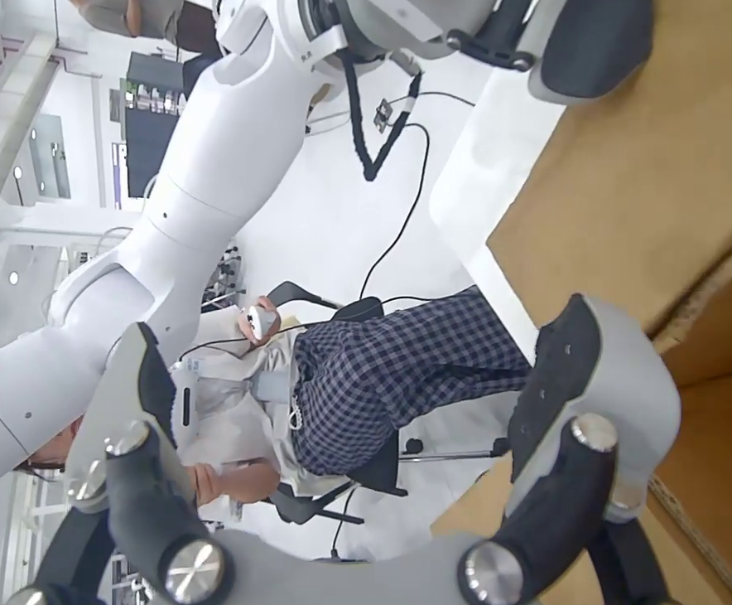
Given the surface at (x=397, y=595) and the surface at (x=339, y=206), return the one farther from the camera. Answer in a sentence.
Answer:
When the surface at (x=397, y=595) and the surface at (x=339, y=206) are compared by camera distance, the farther is the surface at (x=339, y=206).
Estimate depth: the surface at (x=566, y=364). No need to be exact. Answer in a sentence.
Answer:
The surface at (x=566, y=364) is at a depth of 9 centimeters.
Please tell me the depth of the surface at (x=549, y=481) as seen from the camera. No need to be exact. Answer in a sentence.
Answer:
The range from the camera to the surface at (x=549, y=481) is 7 centimeters.
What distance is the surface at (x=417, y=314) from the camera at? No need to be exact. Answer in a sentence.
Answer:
The range from the camera to the surface at (x=417, y=314) is 73 centimeters.
